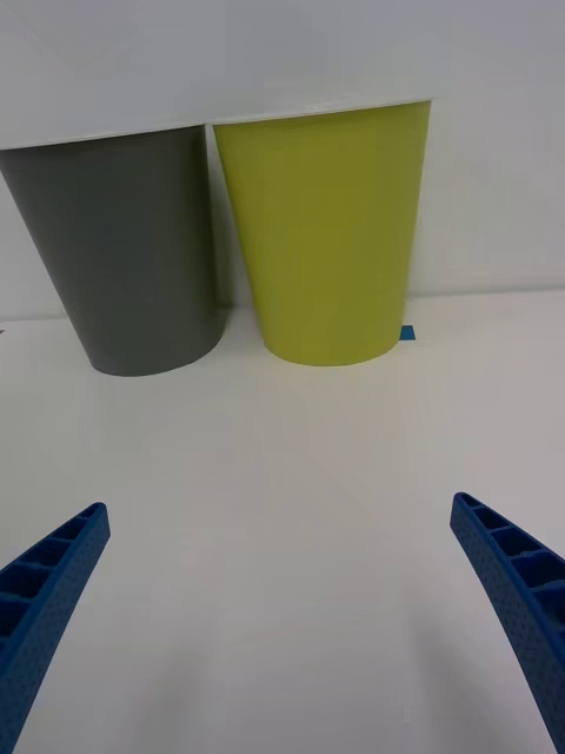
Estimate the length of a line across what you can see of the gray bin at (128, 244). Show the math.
Physical size ≈ 22.7 cm
Opposite edges: (101, 139), (130, 374)
Size in pixels = √((130 - 101)² + (374 - 139)²) = 237 px
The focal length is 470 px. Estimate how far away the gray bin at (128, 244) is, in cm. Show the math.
Depth = focal length · physical size / size in pixels = 470 · 22.7 / 237 = 45.0 cm
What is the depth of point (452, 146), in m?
0.507
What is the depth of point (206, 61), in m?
0.487
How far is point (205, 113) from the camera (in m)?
0.515
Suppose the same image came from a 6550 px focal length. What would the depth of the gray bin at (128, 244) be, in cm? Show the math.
Depth = focal length · physical size / size in pixels = 6550 · 22.7 / 237 = 627.4 cm
